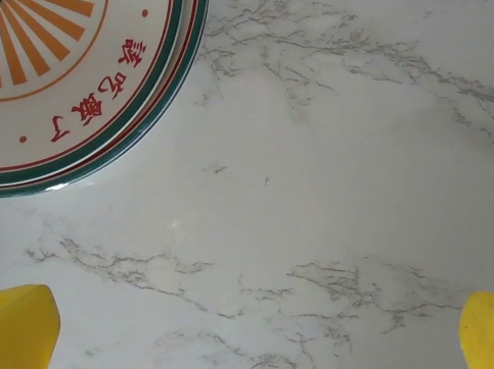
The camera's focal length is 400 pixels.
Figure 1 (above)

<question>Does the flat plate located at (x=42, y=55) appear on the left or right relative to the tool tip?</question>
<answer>left</answer>
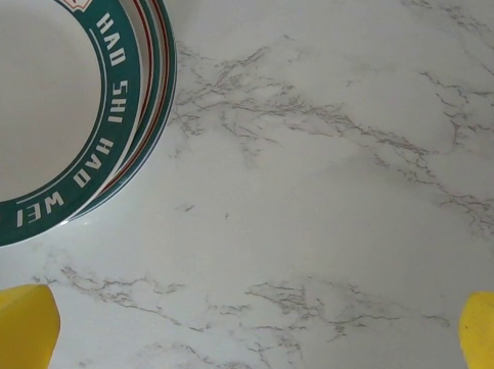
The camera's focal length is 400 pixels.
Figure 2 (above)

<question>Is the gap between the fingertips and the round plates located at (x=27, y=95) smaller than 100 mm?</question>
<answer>no</answer>
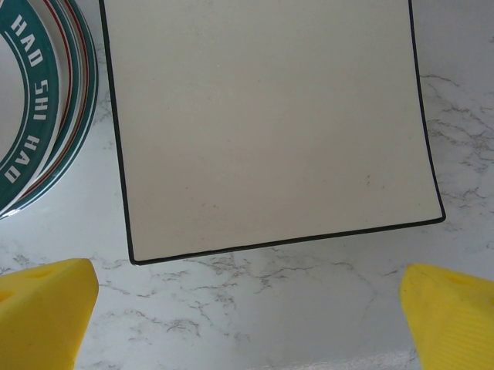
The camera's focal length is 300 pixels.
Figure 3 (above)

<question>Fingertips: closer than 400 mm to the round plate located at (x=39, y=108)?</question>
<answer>yes</answer>
